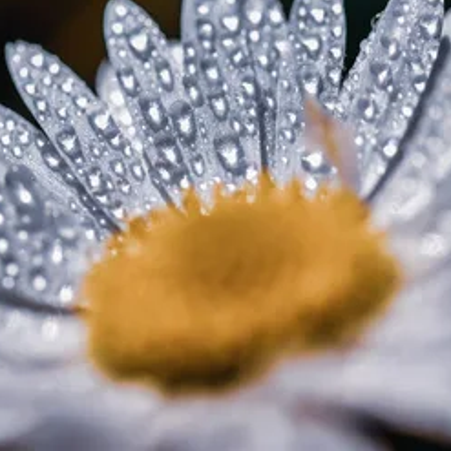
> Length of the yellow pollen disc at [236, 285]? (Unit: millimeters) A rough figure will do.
Best guess, 13mm.
